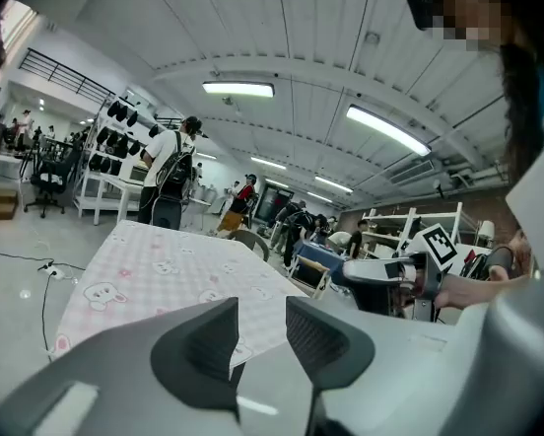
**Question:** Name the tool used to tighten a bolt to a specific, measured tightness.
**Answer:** torque wrench

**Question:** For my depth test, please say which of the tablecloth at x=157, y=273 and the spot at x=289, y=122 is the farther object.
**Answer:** spot at x=289, y=122

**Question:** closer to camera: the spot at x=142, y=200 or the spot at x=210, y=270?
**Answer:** spot at x=210, y=270

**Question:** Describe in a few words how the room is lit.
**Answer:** by bright ceiling strip lights

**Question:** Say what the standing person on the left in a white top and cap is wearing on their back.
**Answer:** a backpack

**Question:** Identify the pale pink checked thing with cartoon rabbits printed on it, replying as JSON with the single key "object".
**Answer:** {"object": "tablecloth"}

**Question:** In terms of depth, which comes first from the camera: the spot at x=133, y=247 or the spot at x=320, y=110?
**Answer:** spot at x=133, y=247

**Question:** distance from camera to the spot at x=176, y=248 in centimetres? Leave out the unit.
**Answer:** 52.6

